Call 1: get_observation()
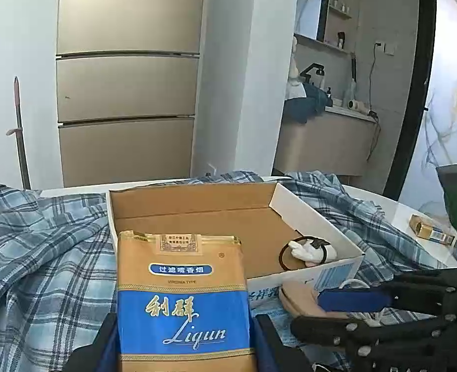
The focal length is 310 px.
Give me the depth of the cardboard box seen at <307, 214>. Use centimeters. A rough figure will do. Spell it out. thirty-eight centimetres
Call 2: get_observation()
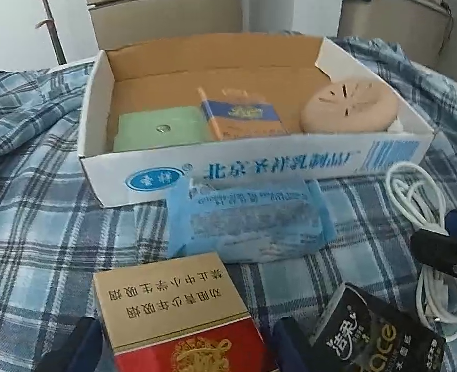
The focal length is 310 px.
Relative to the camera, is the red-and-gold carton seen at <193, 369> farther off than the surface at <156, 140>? nope
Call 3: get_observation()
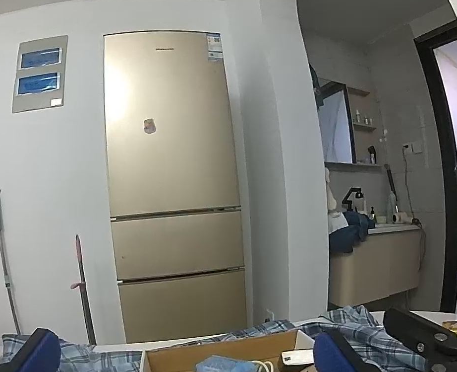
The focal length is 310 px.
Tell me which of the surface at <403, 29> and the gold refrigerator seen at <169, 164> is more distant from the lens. the surface at <403, 29>
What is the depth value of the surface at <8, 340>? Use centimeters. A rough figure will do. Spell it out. thirty-six centimetres
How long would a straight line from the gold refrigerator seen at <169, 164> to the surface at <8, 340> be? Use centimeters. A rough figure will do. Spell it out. ninety centimetres
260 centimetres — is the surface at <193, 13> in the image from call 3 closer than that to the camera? yep
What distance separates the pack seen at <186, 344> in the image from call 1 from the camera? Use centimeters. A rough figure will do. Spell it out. ten centimetres
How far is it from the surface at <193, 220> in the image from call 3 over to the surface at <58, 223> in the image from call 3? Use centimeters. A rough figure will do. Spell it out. eighty-three centimetres
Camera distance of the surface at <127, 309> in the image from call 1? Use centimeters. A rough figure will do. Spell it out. ten centimetres
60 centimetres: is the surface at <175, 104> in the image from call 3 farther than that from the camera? yep
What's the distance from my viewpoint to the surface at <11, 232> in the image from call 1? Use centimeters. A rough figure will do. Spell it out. twenty-eight centimetres
